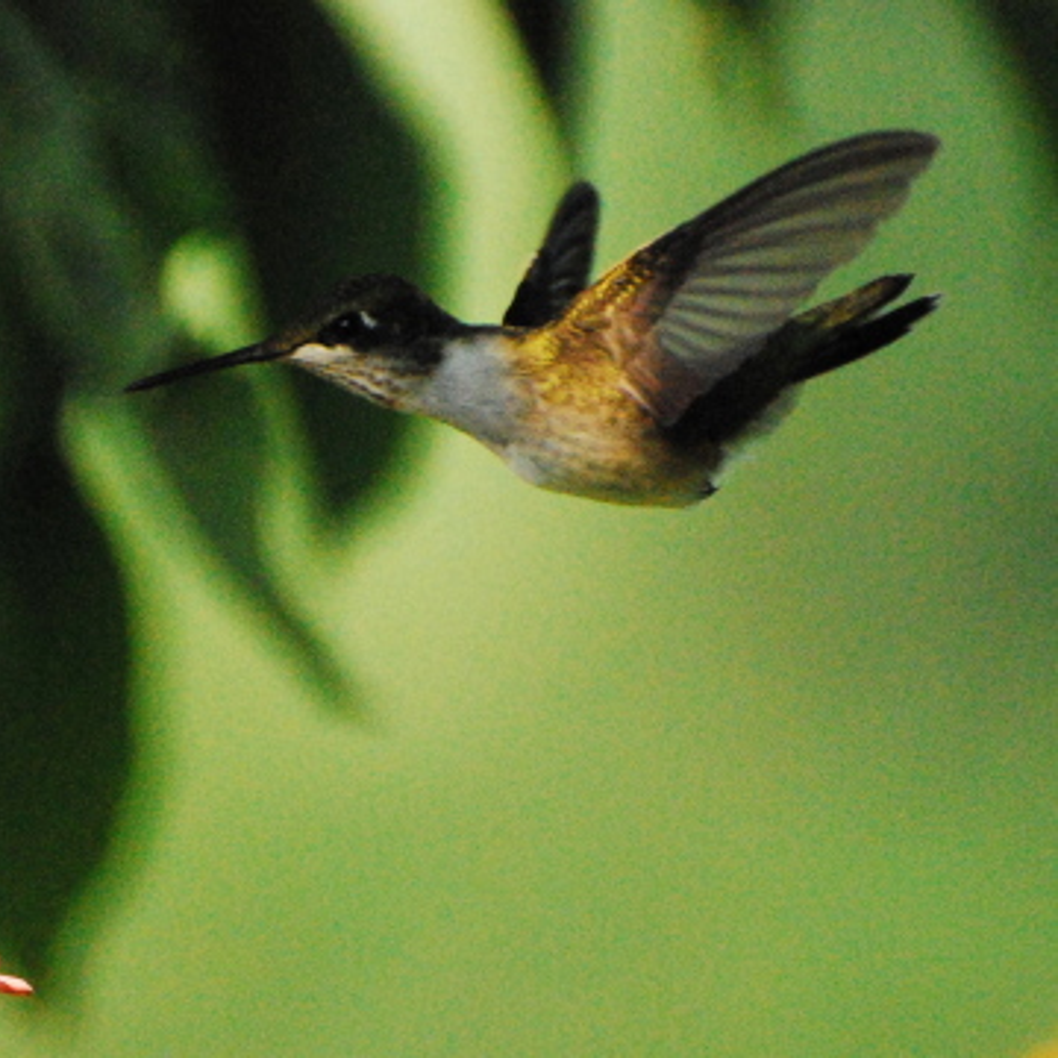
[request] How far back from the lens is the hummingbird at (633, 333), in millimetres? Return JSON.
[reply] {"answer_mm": 264}
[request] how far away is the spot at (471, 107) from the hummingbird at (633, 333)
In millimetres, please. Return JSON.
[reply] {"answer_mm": 108}
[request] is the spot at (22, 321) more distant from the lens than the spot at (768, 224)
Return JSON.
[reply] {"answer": true}
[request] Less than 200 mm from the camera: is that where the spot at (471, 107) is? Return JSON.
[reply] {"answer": false}
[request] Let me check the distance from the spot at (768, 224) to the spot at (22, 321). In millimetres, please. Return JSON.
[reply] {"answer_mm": 127}
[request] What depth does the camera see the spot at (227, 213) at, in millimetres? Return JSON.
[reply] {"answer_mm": 339}
